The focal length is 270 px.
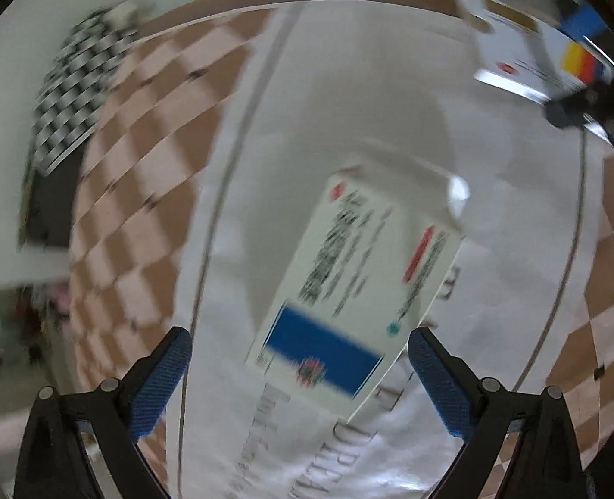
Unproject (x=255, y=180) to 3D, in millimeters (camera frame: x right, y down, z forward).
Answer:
(-27, -36, 134)

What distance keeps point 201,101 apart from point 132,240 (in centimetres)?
11.8

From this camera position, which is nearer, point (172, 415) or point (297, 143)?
point (297, 143)

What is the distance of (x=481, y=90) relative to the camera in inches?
3.75

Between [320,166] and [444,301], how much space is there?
85 millimetres

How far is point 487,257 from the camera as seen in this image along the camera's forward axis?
10.1 cm

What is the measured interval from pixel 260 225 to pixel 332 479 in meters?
0.164

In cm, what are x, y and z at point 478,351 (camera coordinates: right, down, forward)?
(8.2, 4.8, 9.9)

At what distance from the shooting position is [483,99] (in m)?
0.096

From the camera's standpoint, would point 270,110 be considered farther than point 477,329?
Yes

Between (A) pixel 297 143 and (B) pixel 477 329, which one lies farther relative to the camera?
(A) pixel 297 143

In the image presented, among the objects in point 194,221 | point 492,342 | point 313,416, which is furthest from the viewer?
point 194,221

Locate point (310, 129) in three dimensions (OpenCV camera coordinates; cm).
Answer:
(0.2, -6.1, 12.4)

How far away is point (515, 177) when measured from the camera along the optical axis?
9.4 cm

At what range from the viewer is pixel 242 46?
0.140 meters

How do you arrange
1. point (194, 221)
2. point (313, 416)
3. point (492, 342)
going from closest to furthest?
point (492, 342)
point (313, 416)
point (194, 221)

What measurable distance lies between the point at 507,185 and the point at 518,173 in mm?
10

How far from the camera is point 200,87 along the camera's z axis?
151 mm

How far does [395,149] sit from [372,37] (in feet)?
0.248

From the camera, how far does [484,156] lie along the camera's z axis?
9.7 cm

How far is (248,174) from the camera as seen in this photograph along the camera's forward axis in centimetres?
13.5

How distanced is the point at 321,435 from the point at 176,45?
1.051 ft

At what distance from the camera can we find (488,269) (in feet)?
0.329
